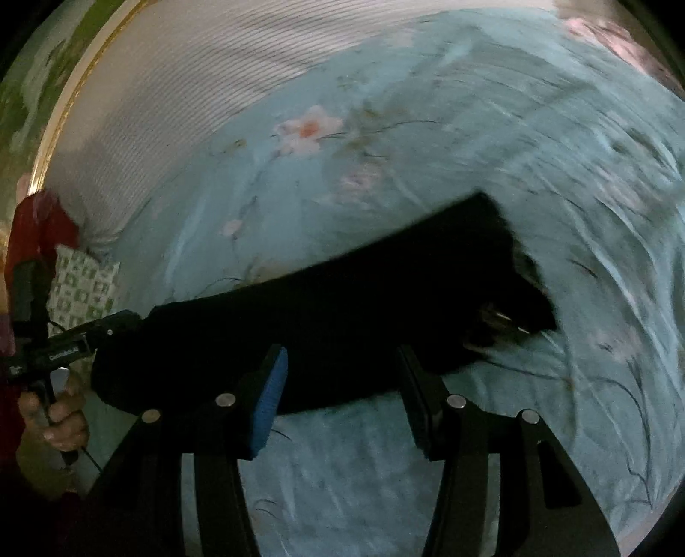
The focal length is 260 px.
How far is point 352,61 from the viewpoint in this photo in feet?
1.04

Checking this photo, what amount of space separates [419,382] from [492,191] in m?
0.17

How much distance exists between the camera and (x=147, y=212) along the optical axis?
17.95 inches

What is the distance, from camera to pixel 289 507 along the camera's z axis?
141mm

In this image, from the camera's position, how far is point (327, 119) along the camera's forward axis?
31.0 centimetres

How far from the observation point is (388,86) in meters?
0.28

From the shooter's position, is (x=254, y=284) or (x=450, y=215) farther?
(x=254, y=284)

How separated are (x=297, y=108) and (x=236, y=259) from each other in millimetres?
250

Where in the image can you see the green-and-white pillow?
[81, 287]

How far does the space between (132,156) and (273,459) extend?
1.911 ft

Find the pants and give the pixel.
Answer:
(326, 326)

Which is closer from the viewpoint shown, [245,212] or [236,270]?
[236,270]

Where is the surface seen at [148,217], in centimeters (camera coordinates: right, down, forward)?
(-41.6, -14.2, 44.8)

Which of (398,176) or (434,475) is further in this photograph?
(398,176)

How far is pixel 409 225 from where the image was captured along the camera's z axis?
19.9 cm

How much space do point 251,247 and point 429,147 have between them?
21.5 cm

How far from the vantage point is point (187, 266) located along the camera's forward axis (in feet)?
1.10

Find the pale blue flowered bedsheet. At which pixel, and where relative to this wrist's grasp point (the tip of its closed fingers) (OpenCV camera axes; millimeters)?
[428, 129], offset (90, -196, 99)

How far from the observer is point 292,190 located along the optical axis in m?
0.29

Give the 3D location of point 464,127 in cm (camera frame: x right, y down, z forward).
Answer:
(12.2, -15.4, 20.7)
